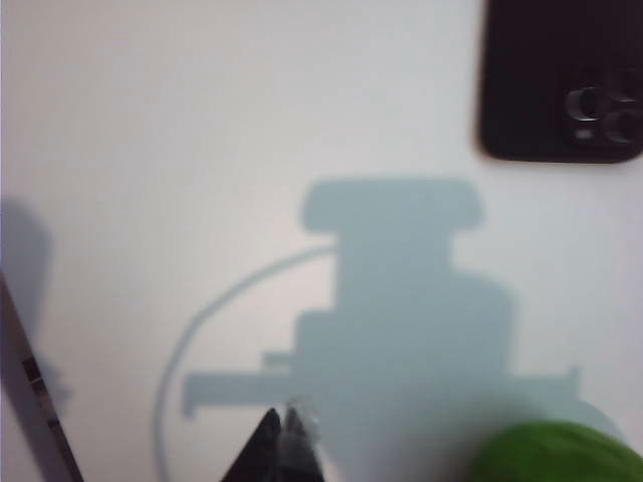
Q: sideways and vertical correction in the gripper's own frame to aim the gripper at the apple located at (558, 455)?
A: 0.094 m to the right, 0.077 m down
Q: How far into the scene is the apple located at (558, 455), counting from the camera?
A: 0.172 m
